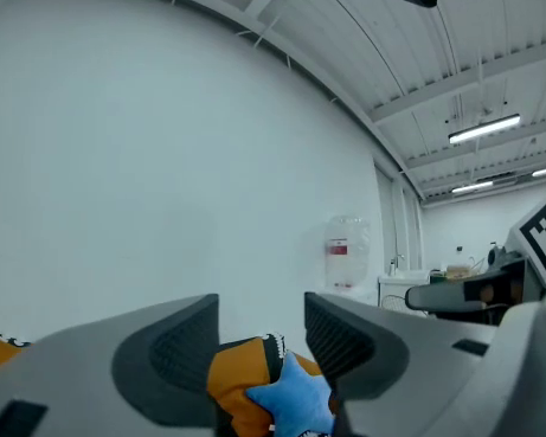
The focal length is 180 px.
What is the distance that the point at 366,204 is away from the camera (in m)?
1.91

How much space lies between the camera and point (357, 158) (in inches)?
76.76

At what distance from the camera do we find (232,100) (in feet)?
3.05

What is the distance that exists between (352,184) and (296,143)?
2.714 feet

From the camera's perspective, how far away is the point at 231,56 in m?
0.97

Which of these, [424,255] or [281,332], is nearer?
[281,332]

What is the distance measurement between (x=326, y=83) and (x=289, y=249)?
162.2 centimetres

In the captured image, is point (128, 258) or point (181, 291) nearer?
point (128, 258)

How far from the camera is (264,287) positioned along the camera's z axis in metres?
0.91

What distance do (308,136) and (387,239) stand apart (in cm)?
246.7

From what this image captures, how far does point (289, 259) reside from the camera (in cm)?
104.7

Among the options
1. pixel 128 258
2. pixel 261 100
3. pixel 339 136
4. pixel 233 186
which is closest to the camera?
pixel 128 258

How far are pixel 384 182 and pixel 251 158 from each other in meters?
3.05

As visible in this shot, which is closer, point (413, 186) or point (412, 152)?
point (412, 152)

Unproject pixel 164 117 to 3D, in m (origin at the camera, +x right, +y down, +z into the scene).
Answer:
(-0.501, -0.466, 0.670)

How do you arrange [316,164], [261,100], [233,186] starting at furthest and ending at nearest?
[316,164] → [261,100] → [233,186]

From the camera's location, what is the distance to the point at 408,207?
3.67 meters

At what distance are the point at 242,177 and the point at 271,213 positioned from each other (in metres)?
0.26

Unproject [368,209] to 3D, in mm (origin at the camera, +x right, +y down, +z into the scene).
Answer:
(1106, -102, 1940)

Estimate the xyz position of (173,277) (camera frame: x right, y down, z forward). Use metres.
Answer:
(-0.394, 0.242, 0.638)

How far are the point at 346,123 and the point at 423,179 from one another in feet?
9.94

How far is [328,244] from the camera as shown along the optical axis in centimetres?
122.5

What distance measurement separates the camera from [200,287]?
0.70 meters
